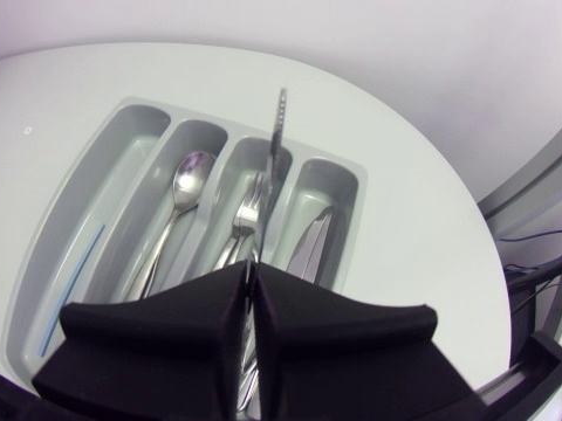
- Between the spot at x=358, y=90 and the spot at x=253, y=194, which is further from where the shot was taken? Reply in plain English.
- The spot at x=358, y=90 is the farther one.
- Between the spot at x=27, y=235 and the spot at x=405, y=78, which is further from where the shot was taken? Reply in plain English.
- The spot at x=405, y=78 is the farther one.
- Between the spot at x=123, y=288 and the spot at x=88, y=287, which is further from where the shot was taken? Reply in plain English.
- The spot at x=123, y=288 is the farther one.
